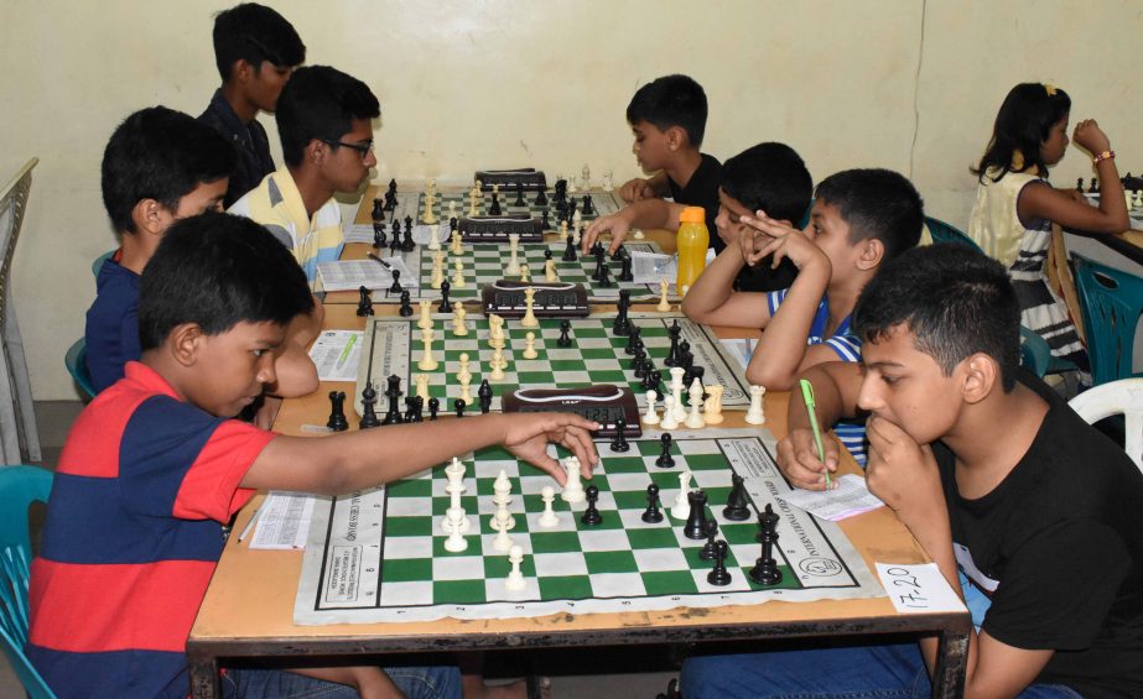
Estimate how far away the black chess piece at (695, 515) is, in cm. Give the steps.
Edge pixels: (696, 490), (694, 539)
True span ≈ 9.0 cm
Apparent span = √((696 - 694)² + (539 - 490)²) = 49 px
Focal length ≈ 1110 px
Distance = focal length × true span / apparent span = 1110 × 9.0 / 49 = 203.9 cm
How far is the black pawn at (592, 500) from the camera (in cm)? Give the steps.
Edge pixels: (591, 484), (591, 526)
True span ≈ 7.8 cm
Apparent span = 526 - 484 = 42 px
Distance = focal length × true span / apparent span = 1110 × 7.8 / 42 = 206.1 cm
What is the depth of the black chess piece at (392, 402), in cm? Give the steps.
Edge pixels: (395, 374), (390, 424)
True span ≈ 11.4 cm
Apparent span = √((395 - 390)² + (424 - 374)²) = 50 px
Distance = focal length × true span / apparent span = 1110 × 11.4 / 50 = 253.1 cm
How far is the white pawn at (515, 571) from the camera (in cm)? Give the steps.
Edge pixels: (515, 545), (515, 591)
True span ≈ 7.8 cm
Apparent span = 591 - 545 = 46 px
Distance = focal length × true span / apparent span = 1110 × 7.8 / 46 = 188.2 cm
